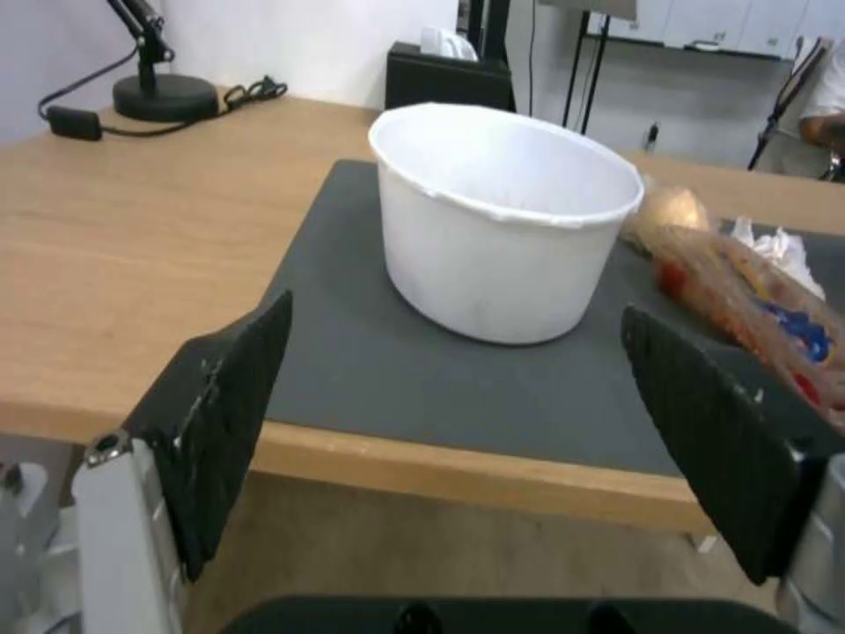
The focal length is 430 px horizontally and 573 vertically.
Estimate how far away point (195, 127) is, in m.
0.630
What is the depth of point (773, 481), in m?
0.077
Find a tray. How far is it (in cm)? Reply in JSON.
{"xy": [757, 307], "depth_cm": 36.0}
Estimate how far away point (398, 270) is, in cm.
35.7
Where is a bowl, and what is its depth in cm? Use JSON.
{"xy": [503, 221], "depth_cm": 28.0}
